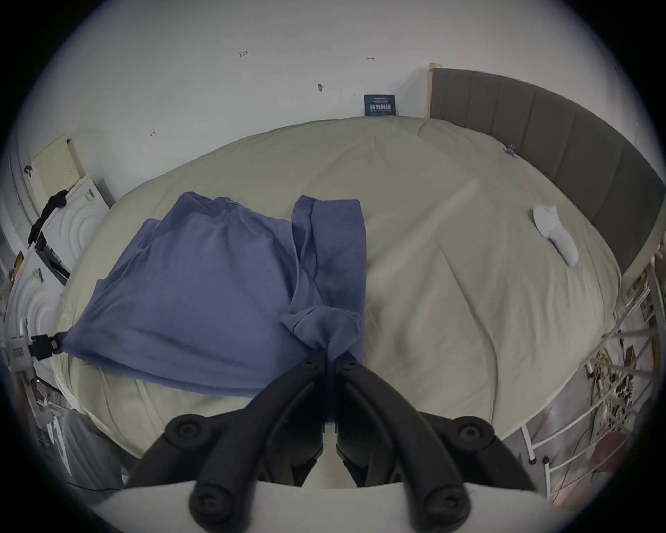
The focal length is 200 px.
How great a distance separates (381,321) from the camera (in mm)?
172

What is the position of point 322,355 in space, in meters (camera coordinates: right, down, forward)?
(-0.006, 0.048, 0.100)

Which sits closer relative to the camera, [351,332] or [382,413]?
[382,413]

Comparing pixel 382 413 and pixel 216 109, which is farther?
pixel 216 109

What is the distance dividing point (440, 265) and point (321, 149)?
42.6cm

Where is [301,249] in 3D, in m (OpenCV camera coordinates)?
(-0.032, -0.018, 0.199)

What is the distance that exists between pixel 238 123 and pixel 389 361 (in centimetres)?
114.9

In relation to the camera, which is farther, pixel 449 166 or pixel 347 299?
pixel 449 166

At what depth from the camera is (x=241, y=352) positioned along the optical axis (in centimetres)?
15.2

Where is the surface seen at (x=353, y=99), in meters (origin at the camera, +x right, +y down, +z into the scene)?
(0.106, -0.859, 0.771)

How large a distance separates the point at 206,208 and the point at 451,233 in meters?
0.38

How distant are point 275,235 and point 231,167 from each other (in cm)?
42.4

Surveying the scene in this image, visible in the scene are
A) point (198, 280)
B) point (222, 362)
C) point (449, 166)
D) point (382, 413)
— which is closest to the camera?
point (382, 413)

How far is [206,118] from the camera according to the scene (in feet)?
2.25

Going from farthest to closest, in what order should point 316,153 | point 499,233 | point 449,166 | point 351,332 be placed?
point 316,153 > point 449,166 > point 499,233 > point 351,332

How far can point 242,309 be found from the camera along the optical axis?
0.17 metres

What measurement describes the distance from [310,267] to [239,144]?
813 millimetres

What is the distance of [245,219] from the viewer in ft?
0.79

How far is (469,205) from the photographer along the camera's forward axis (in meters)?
0.26

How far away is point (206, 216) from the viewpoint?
267 mm

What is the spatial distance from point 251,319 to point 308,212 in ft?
0.42

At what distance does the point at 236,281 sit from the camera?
0.622 ft

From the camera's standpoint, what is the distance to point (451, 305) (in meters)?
0.17
